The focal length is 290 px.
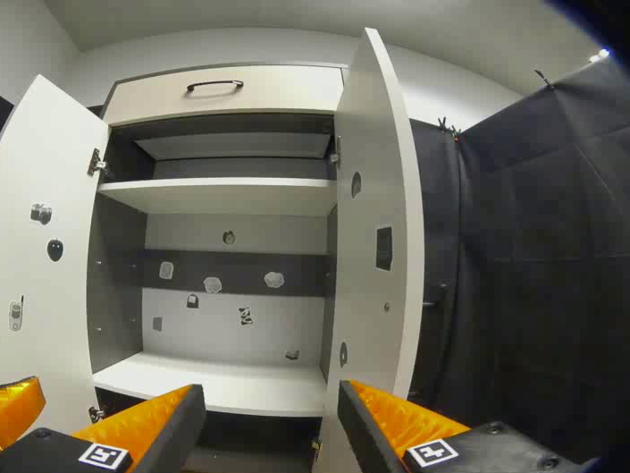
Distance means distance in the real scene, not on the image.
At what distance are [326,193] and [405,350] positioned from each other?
15.02 inches

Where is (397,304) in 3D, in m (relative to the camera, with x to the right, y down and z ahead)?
(0.070, 0.062, 0.225)

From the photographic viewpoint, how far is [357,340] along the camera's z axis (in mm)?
317

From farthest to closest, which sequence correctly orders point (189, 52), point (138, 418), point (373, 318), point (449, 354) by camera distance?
point (189, 52)
point (449, 354)
point (373, 318)
point (138, 418)

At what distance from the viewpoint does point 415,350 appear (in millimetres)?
206

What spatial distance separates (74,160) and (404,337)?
1.836 feet

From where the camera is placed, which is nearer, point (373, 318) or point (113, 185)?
point (373, 318)

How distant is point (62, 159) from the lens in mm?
317

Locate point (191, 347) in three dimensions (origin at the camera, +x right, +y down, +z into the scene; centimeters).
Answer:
(-32.7, 34.1, 67.0)

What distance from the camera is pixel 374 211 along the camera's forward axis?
0.988ft

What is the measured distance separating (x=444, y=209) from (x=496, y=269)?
0.361m

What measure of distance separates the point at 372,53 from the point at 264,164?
0.537 meters

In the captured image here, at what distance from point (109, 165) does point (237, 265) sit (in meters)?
0.429

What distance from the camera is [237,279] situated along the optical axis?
72.3 centimetres

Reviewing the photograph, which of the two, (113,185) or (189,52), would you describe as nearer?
(113,185)

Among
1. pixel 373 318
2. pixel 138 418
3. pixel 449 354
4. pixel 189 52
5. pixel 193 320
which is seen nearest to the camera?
pixel 138 418

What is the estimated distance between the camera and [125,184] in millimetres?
461

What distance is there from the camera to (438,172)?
3.802ft

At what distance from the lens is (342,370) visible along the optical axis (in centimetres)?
35.5

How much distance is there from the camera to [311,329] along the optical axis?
0.716 metres

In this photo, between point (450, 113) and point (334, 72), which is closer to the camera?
point (334, 72)

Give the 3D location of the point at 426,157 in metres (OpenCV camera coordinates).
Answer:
(0.505, -0.396, 1.167)

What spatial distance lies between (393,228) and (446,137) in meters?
1.250
